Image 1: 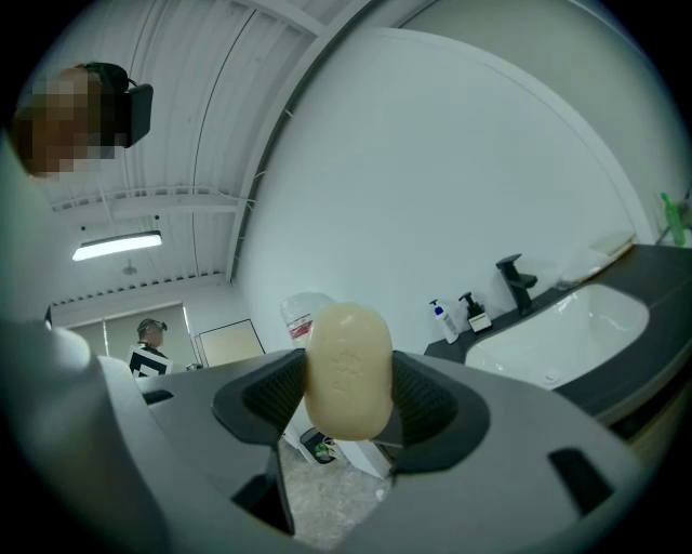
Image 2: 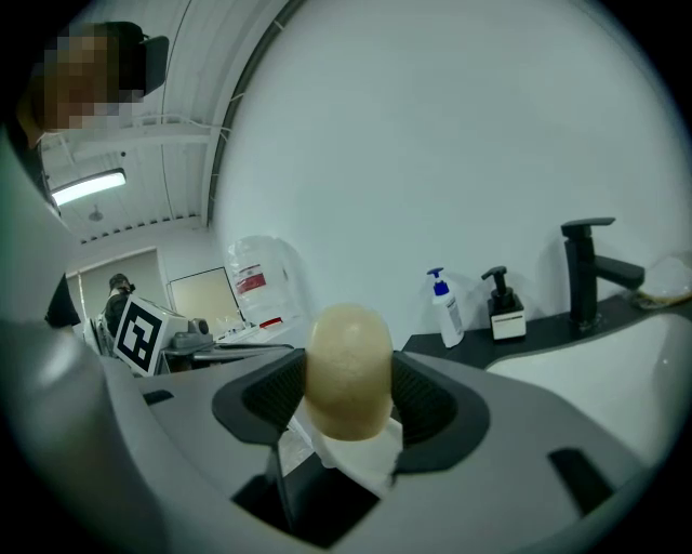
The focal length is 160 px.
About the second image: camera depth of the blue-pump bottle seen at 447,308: 29.1 cm.
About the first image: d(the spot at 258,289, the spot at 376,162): 196.4 cm.
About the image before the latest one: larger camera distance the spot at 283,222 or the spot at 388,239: The spot at 283,222.
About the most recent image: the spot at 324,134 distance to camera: 45.1 cm.
